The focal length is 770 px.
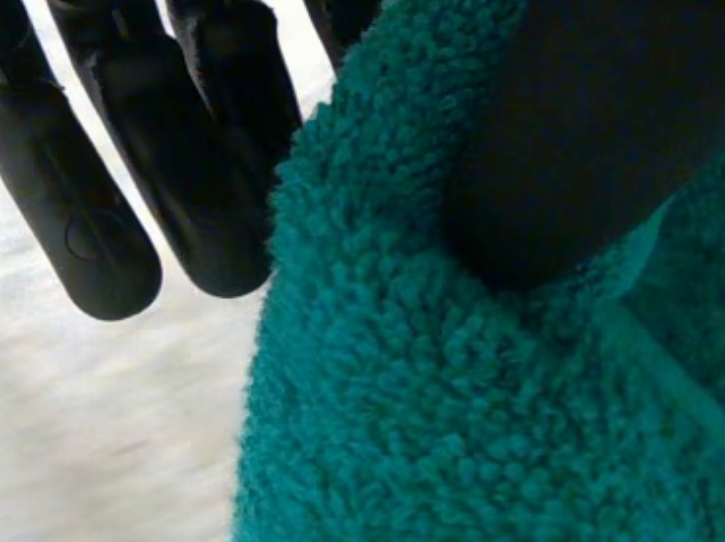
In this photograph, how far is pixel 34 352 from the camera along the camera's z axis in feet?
2.02

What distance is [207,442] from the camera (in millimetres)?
638

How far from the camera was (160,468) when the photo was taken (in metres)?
0.61

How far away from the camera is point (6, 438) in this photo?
0.57 metres

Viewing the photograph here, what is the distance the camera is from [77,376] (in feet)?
2.04

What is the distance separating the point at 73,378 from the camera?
61.9 cm

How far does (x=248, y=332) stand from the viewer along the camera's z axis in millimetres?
708
